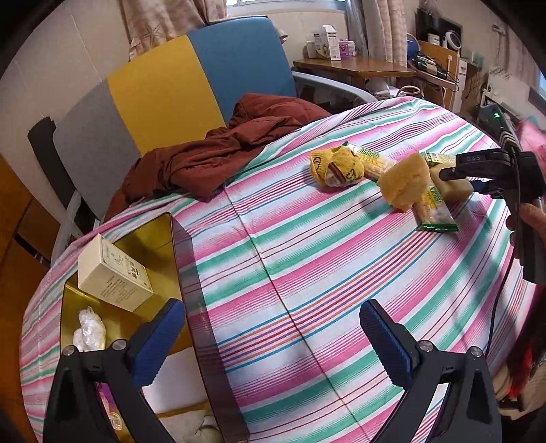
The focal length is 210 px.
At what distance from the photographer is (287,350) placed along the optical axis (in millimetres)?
178

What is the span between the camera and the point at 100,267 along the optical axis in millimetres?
163

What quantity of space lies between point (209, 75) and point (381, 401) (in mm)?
1001

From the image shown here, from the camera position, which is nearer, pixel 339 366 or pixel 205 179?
pixel 339 366

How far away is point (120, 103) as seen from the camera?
53.3cm

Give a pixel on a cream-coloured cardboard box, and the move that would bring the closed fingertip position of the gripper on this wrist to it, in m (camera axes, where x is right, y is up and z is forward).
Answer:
(112, 274), offset (-0.174, -0.005, 0.048)

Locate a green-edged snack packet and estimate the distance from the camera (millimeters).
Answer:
(370, 161), 282 millimeters

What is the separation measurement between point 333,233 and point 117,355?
0.784 ft

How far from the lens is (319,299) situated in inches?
7.97

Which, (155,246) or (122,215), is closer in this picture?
(155,246)

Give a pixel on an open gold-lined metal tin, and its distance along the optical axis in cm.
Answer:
(150, 238), 25.8 cm

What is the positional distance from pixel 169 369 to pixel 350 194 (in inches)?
12.24

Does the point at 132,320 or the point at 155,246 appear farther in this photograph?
the point at 155,246

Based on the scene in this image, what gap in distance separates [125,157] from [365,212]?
90.0 cm

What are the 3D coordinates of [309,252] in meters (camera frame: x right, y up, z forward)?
(0.043, -0.016, 0.237)

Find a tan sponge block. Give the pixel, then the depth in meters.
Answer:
(406, 185), 0.207 meters

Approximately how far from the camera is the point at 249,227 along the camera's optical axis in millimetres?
271

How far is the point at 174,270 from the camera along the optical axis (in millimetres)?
256

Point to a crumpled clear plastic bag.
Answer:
(89, 329)

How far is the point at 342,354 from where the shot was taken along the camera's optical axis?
165 millimetres

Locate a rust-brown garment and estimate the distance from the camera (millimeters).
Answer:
(211, 159), 327 millimeters

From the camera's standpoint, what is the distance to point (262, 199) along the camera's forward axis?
0.978ft

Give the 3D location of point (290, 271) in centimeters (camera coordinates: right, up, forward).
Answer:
(2.0, -3.6, 22.7)
